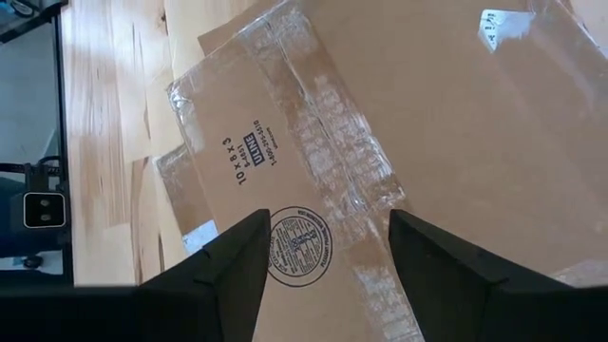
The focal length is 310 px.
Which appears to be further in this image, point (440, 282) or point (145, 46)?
point (145, 46)

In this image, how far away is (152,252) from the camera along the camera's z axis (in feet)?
1.133

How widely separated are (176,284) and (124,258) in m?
0.360

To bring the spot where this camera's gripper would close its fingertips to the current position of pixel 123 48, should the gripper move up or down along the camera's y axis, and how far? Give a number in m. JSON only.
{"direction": "up", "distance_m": 0.181}

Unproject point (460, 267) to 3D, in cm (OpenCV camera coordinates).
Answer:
(3.4, 2.1, 6.6)

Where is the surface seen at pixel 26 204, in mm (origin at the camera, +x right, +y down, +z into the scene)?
(-326, 40, 359)

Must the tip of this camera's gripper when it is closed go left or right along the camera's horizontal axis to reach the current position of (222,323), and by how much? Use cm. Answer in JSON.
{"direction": "left", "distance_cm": 2.6}

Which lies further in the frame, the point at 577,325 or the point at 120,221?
the point at 120,221

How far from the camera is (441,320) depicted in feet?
0.244

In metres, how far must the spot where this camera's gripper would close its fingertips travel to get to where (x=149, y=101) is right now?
0.354

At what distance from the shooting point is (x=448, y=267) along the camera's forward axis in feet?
0.230

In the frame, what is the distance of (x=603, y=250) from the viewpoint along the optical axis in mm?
146

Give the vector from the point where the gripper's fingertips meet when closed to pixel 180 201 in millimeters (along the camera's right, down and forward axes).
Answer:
(-147, 17, 234)

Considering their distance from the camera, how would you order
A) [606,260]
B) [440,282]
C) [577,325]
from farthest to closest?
[606,260]
[440,282]
[577,325]

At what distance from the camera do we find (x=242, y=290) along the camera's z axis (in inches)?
2.84

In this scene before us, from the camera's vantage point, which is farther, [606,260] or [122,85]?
[122,85]

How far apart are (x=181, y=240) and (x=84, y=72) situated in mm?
290

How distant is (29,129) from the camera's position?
437mm

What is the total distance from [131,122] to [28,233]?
175 mm

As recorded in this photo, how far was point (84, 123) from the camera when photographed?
41.1 cm

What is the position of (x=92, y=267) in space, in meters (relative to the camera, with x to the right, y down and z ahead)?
(-0.255, 0.118, 0.371)

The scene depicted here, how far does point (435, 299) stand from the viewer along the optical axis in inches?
3.01

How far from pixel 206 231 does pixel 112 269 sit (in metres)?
0.137

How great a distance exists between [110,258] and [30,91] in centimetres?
29.4

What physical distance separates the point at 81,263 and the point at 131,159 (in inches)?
5.70

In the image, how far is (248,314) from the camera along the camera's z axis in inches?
3.10

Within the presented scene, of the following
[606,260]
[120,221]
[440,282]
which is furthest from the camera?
[120,221]
